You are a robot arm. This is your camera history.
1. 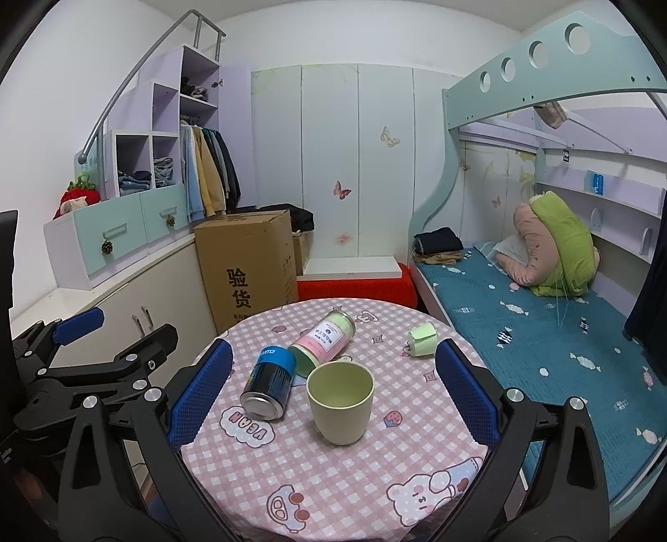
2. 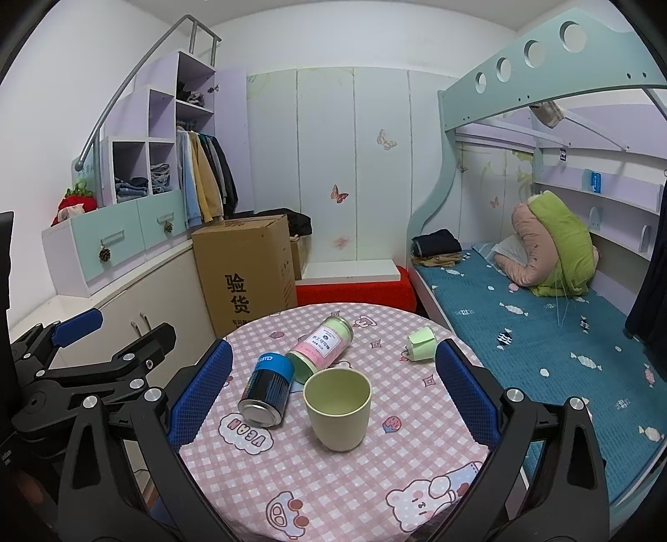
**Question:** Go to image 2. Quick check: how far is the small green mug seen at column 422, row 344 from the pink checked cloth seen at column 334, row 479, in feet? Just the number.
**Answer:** 0.9

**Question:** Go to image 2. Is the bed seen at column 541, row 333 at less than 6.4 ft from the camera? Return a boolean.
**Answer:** true

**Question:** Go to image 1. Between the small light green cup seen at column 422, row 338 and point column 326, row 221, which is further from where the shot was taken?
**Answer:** point column 326, row 221

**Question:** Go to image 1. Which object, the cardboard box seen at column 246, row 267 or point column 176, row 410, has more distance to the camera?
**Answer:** cardboard box seen at column 246, row 267

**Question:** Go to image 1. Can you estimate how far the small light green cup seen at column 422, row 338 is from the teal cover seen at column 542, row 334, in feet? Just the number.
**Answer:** 2.8

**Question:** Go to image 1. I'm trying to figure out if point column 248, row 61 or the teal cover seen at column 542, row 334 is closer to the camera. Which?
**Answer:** teal cover seen at column 542, row 334

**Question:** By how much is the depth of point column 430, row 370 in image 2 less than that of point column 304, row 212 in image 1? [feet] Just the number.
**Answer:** 4.1

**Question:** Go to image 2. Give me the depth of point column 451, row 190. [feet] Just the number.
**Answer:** 5.5

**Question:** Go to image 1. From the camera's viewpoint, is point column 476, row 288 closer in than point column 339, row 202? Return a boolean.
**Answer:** true

